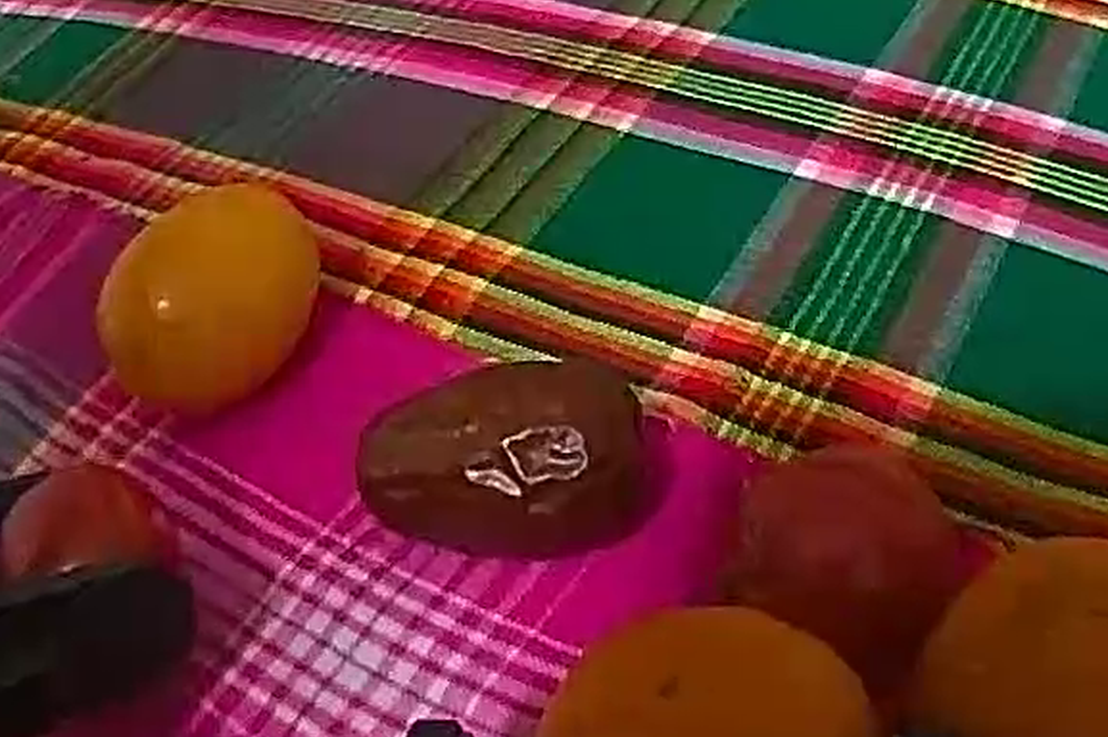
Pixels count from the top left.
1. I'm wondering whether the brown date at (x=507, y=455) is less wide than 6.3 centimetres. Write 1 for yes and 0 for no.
1
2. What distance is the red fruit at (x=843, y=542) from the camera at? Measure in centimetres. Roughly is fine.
Approximately 14 centimetres
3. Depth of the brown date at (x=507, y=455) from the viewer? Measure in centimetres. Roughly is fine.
Approximately 15 centimetres
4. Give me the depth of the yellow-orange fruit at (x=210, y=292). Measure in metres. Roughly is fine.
Approximately 0.17 metres
